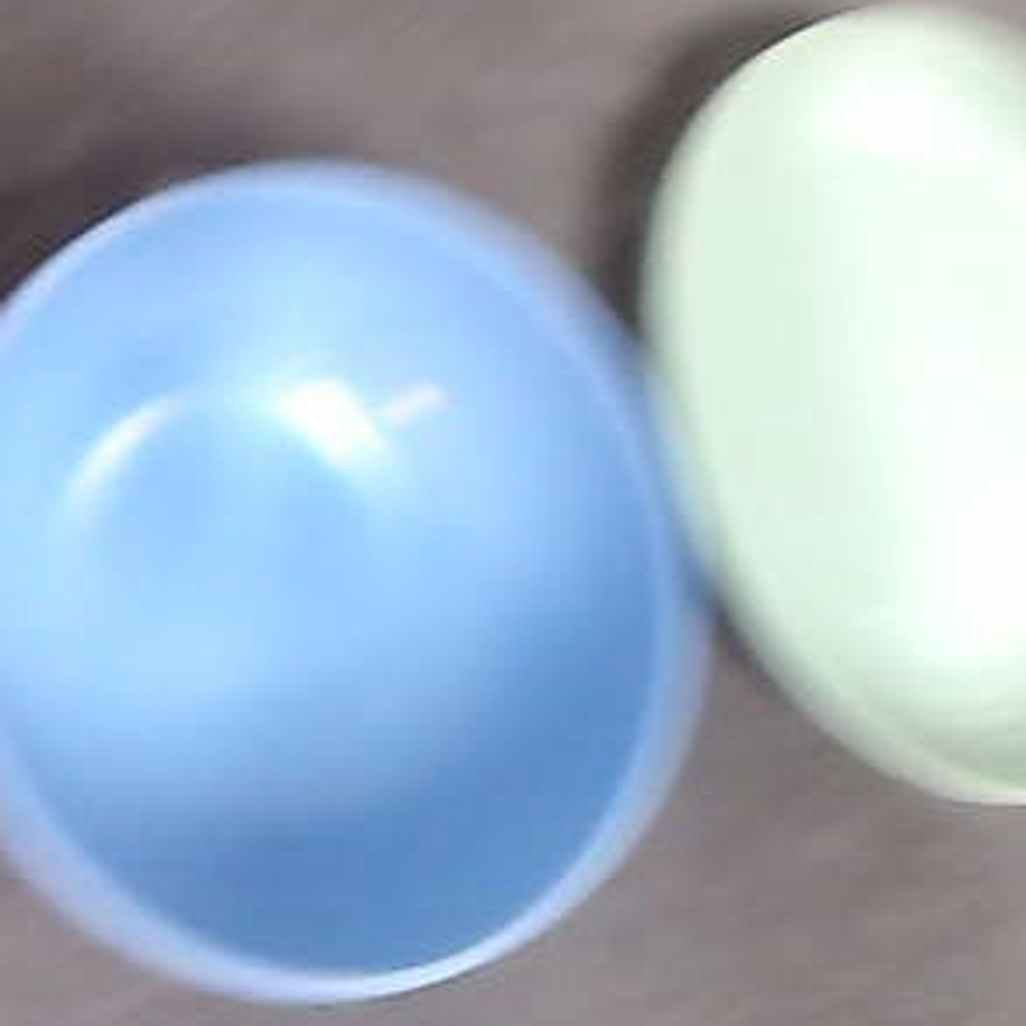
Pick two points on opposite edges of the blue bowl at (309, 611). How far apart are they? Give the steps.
Real size ≈ 13.5 cm
Opposite edges: (191, 185), (401, 988)
Apparent size = √((401 − 191)² + (988 − 185)²) = 830 px
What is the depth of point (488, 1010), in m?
0.32
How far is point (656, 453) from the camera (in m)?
0.31
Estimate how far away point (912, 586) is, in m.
0.39
